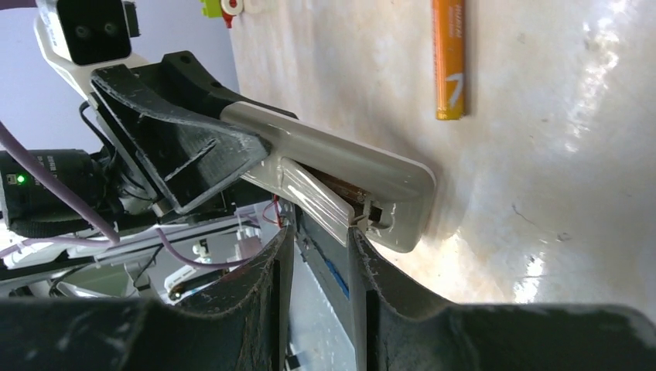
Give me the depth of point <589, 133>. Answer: 3.5 inches
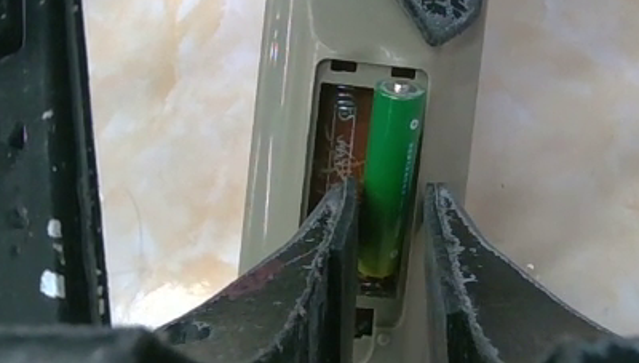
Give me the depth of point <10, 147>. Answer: 9.6 inches
